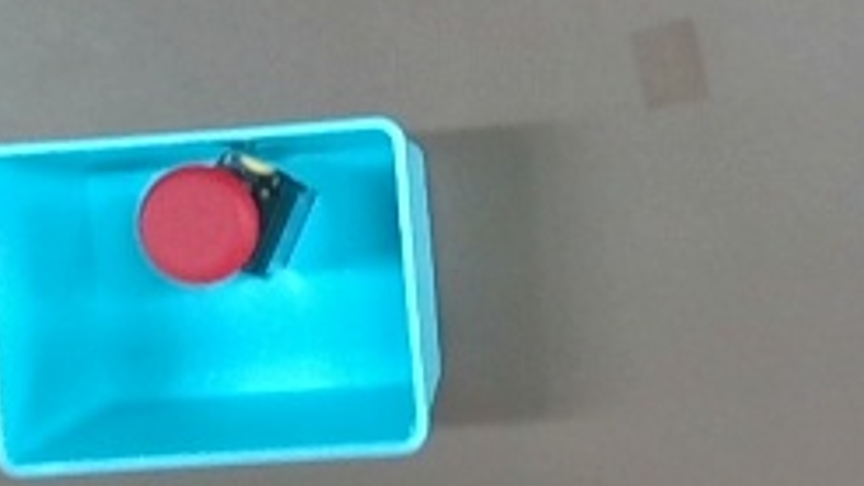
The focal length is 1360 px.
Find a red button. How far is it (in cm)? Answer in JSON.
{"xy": [201, 218], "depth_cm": 42.6}
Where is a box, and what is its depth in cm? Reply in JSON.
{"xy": [124, 368], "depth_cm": 50.9}
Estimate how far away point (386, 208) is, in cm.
50.3
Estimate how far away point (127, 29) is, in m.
0.503
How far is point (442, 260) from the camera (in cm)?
50.5
